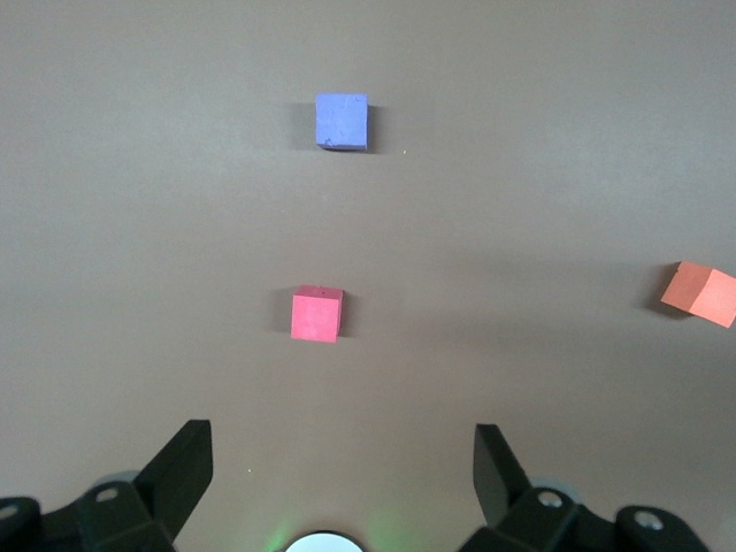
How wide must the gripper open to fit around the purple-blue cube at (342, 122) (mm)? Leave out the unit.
61

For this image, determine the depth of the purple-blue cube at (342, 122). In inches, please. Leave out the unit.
21.0

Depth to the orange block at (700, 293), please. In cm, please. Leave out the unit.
56.8

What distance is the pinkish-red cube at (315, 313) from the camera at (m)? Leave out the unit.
0.583

